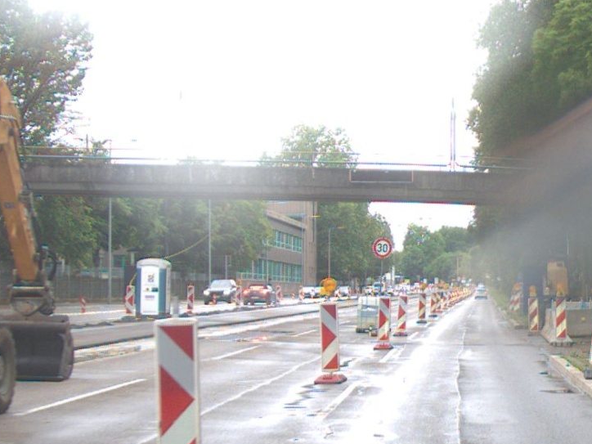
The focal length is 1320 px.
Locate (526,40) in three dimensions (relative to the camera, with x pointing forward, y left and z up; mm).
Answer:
(67594, -11845, 8936)

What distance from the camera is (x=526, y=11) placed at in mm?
67940

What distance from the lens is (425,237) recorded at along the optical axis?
41.0 metres

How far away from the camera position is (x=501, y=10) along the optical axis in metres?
66.7

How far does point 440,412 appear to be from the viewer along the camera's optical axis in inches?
641

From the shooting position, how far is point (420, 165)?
52127 millimetres

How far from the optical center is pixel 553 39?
6243 centimetres

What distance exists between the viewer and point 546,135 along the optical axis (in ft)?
217

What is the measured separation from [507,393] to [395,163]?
37.0m

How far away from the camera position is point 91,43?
82316 millimetres

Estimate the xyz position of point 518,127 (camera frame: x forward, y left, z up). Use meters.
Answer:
(64.43, -10.92, 4.50)

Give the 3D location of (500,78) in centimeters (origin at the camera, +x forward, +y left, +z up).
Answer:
(6566, -1021, 684)

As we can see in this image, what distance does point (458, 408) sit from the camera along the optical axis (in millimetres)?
16768
